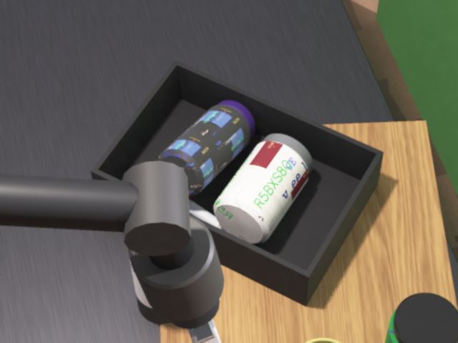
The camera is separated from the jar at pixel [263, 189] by 1.36 m.
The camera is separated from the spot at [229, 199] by 1.35 m.
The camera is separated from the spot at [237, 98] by 1.46 m.
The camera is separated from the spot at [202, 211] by 1.42 m.
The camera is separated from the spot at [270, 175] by 1.37 m.
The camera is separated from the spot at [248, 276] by 1.38 m.
